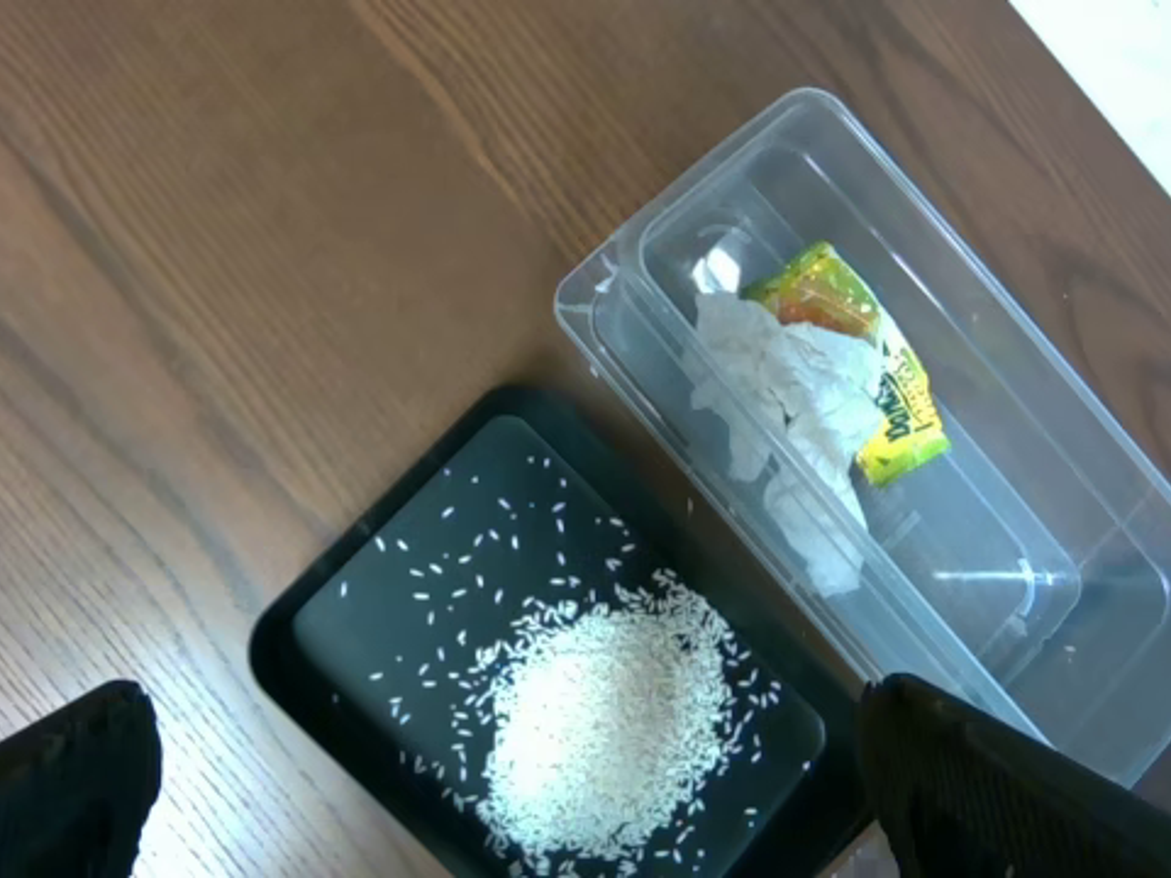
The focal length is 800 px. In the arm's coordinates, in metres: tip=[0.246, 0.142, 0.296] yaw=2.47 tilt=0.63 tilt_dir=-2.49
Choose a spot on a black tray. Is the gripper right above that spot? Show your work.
Black tray: at (342, 632)
Where the gripper would land: (388, 598)
Offset right in the image ≈ -0.023 m
Offset up in the image ≈ -0.017 m
Image right, in the arm's axes = (cos(yaw), sin(yaw)) = (cos(2.47), sin(2.47)) = (-0.783, 0.622)
Image up, in the arm's axes = (-sin(yaw), cos(yaw)) = (-0.622, -0.783)
Move = offset right × image right + offset up × image up = -0.023 × (-0.783, 0.622) + (-0.017) × (-0.622, -0.783) = (0.029, -0.001) m
Target = tip + move = (0.246, 0.142) + (0.029, -0.001) = (0.275, 0.141) m
Distance to move = √(0.029² + (-0.001)²) = 0.029 m
Lined up (within 0.02 m)? 0.029 ≥ 0.02, so no
